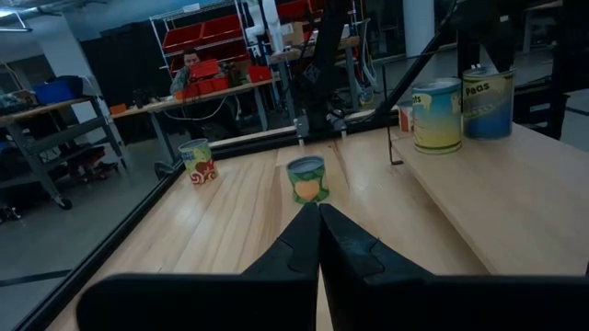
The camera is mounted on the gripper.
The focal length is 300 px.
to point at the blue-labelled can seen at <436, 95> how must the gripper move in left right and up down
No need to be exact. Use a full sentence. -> In the plane perpendicular to the gripper's axis, the tool must move to align with the blue-labelled can seen at <436, 95> by 7 inches right and 0 inches up.
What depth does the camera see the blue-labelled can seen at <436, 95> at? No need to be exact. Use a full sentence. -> The blue-labelled can seen at <436, 95> appears at a camera distance of 16 inches.
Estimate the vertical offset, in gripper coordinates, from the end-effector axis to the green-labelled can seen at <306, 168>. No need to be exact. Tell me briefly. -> The gripper should go 4 inches down.
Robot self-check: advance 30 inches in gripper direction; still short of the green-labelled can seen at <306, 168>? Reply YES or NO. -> NO
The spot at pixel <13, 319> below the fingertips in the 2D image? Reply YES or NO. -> YES.
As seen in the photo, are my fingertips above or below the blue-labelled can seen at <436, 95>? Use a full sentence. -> In the photo, the fingertips are below the blue-labelled can seen at <436, 95>.
